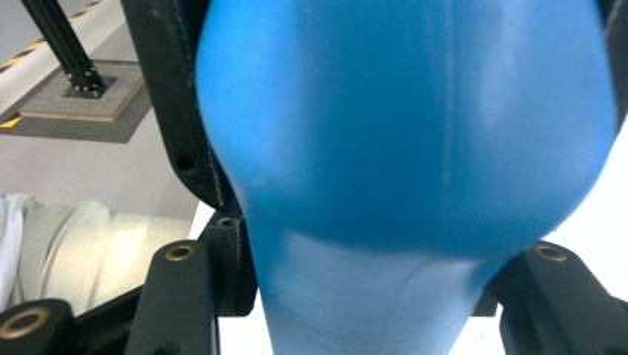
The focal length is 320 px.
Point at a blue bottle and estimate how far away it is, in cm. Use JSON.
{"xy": [409, 117], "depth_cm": 3.9}
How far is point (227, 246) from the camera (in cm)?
7.7
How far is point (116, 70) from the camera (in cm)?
149.6
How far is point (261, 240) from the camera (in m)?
0.060
